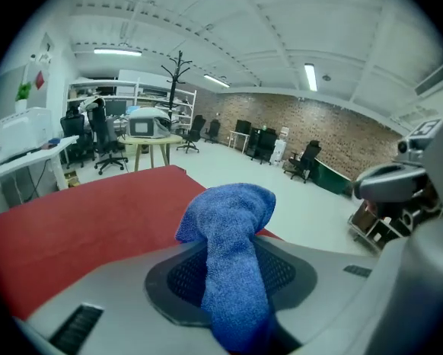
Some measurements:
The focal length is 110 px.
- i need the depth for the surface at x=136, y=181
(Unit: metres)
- about 0.26 m
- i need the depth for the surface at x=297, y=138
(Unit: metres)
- about 3.30 m
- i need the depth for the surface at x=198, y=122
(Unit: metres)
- about 3.20 m
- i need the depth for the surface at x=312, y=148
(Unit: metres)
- about 2.59 m
